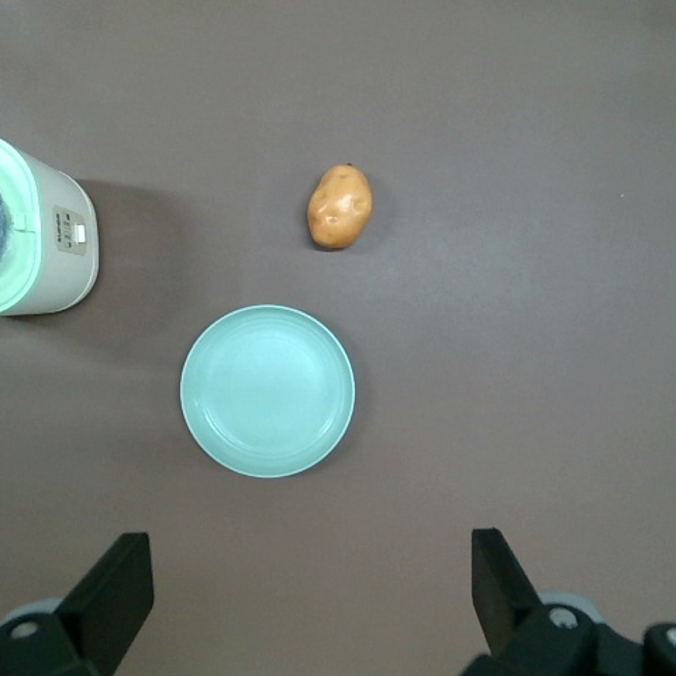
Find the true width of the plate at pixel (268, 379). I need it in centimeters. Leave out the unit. 19.8
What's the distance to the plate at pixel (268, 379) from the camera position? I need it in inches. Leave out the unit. 25.0
